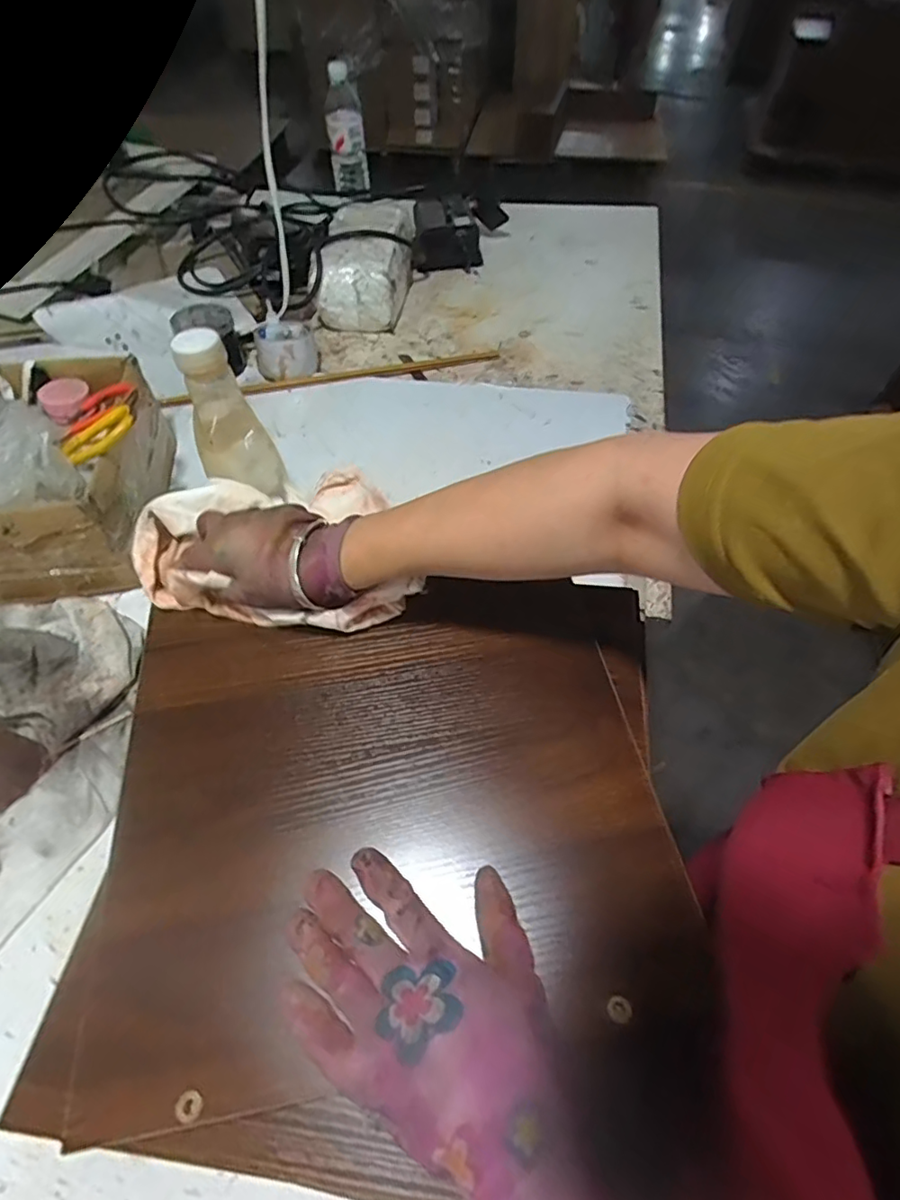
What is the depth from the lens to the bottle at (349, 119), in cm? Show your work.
Edges: (336, 59), (353, 194)
Physical span across the view ~ 27.8 cm
Apparent span = sqrt((353 - 336)**2 + (194 - 59)**2) = 136 px
Focal length ~ 560 px
Depth = focal length * physical span / apparent span = 560 * 27.8 / 136 = 114.5 cm
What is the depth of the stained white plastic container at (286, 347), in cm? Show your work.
Edges: (255, 350), (318, 350)
Physical span across the view ~ 9.2 cm
Apparent span = 318 - 255 = 63 px
Depth = focal length * physical span / apparent span = 560 * 9.2 / 63 = 81.8 cm
